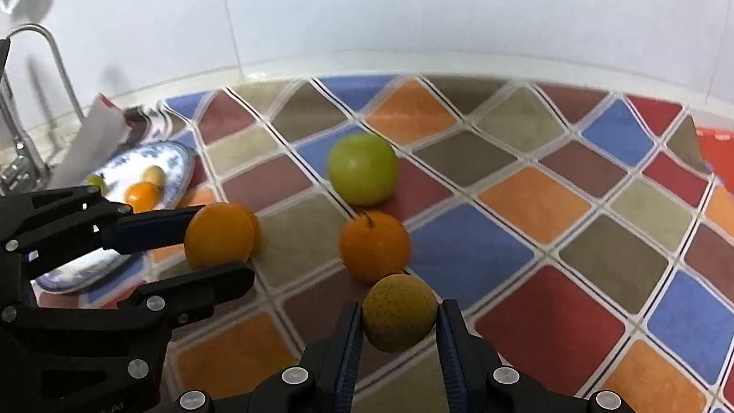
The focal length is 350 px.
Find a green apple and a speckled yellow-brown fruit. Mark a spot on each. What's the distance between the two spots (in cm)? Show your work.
Green apple: pixel (361, 163), depth ≈ 22.5 cm
Speckled yellow-brown fruit: pixel (401, 305), depth ≈ 10.6 cm
Gap across the image ≈ 6.7 cm
Depth gap = 22.5 - 10.6 = 11.9 cm
Total distance = √(gap across the image² + depth gap²) = √(6.7² + 11.9²) = 13.7 cm
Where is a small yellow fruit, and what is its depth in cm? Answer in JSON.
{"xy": [155, 176], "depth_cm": 26.6}
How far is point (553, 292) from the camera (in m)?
0.188
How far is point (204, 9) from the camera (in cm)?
30.0
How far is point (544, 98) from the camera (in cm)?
30.7
